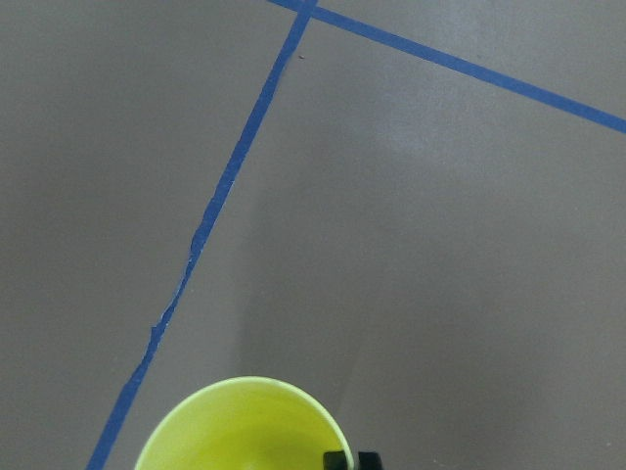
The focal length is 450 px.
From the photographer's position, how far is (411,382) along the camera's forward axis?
30.3 cm

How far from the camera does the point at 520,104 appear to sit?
33.4 centimetres

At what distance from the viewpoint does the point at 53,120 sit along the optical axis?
1.074 ft

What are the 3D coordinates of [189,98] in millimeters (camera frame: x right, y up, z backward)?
(-89, 99, -331)

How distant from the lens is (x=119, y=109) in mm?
329

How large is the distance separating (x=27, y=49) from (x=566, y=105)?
40.2cm

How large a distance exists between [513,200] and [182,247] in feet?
0.772

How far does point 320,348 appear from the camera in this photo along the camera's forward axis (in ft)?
1.001

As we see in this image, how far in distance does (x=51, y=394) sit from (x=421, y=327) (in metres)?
0.250

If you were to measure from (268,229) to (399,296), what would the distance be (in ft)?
0.333

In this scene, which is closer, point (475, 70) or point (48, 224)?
point (48, 224)

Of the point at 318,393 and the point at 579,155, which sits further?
the point at 579,155

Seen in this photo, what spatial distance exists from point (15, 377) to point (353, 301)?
231 mm

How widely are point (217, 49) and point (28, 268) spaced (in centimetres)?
20.5

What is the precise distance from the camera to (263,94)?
333mm

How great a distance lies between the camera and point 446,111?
332 millimetres

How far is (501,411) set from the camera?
0.986 ft

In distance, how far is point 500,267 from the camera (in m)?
0.315

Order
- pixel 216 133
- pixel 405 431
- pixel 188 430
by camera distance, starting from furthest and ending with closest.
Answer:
1. pixel 216 133
2. pixel 405 431
3. pixel 188 430

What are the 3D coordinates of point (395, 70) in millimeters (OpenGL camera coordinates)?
(62, 122, -337)

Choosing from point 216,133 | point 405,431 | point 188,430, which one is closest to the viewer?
point 188,430

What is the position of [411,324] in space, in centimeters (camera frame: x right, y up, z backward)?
(6.8, -6.1, -30.8)

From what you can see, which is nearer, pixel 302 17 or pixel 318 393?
pixel 318 393
